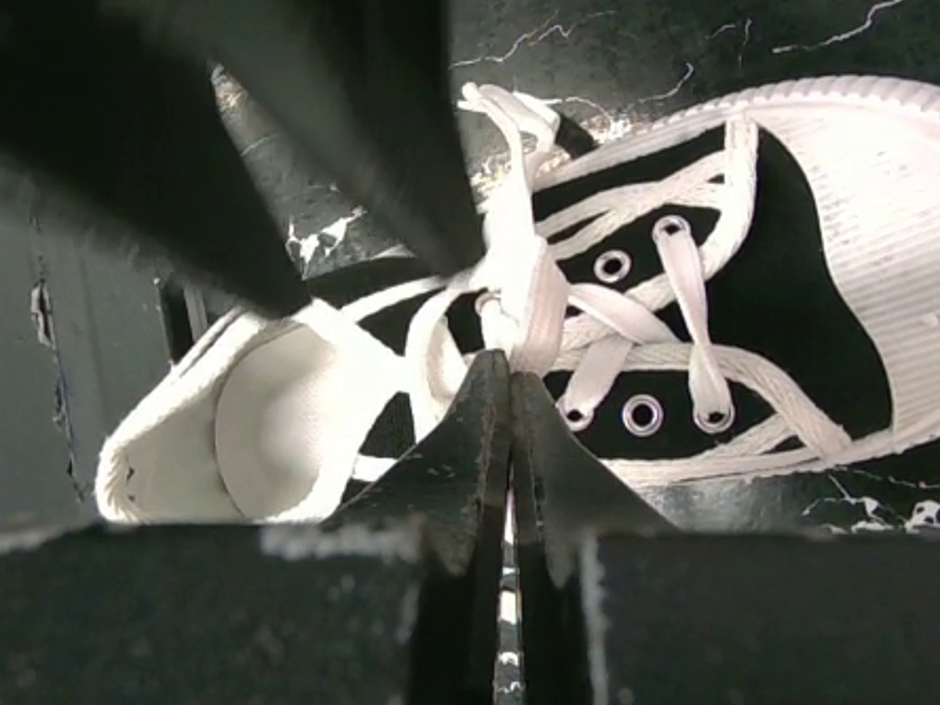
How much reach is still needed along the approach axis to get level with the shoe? approximately 35 mm
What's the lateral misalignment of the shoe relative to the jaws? right: 66 mm
